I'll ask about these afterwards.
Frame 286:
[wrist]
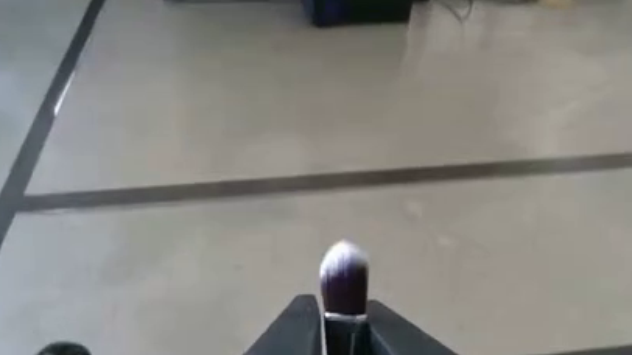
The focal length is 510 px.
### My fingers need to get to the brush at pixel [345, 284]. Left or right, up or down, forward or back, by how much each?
Left 1 millimetre, then up 14 millimetres, then back 11 millimetres.

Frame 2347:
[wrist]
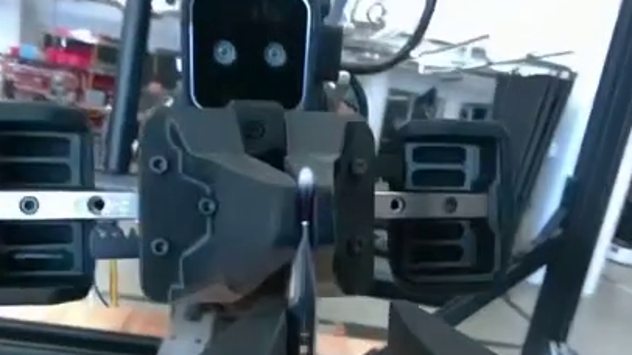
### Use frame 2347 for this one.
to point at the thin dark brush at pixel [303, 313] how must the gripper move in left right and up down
Left 9 millimetres, then up 4 millimetres.

